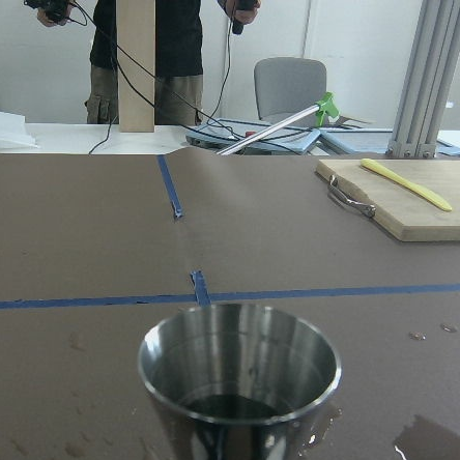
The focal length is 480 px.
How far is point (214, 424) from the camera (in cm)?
15.7
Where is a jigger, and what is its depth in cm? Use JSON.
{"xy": [239, 377], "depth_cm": 20.4}
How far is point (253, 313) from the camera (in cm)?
20.5
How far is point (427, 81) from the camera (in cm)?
69.8
